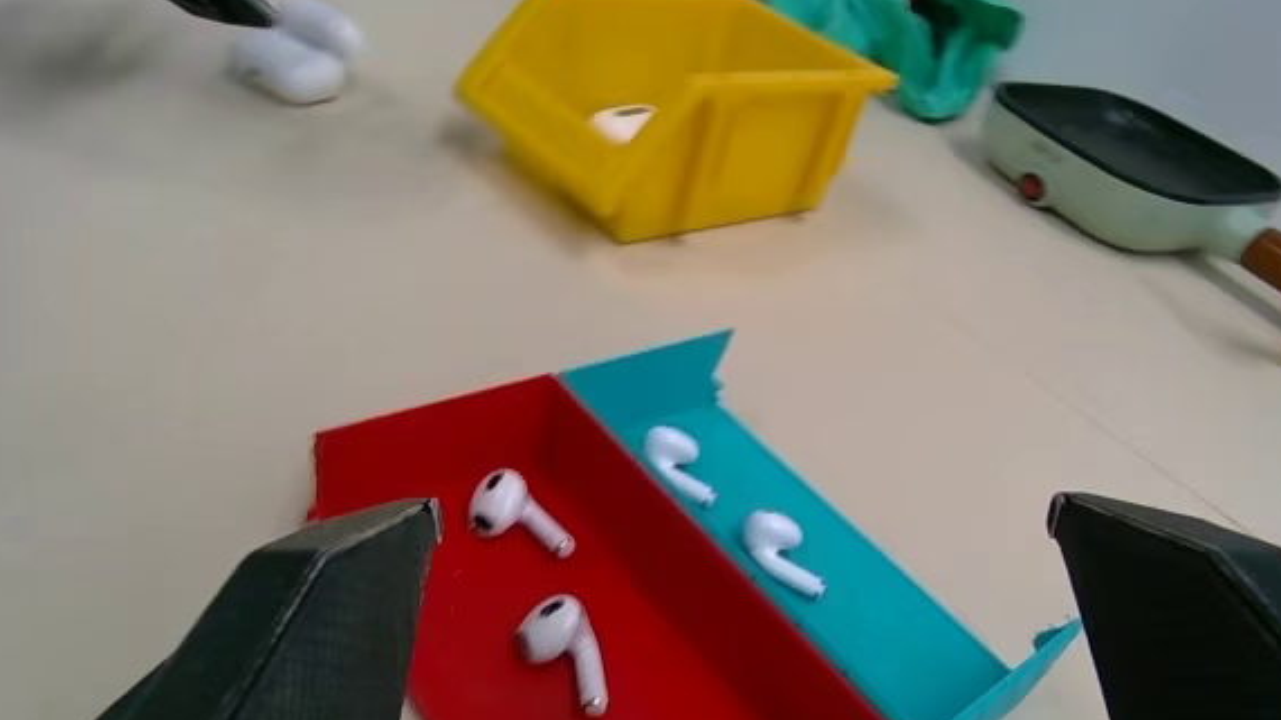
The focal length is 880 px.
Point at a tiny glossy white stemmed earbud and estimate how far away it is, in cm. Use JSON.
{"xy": [555, 626], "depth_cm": 23.1}
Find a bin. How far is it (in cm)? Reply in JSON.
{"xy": [759, 99], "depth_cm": 40.7}
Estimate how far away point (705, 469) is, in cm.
31.0
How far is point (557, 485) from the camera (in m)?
0.28
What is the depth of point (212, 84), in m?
0.44
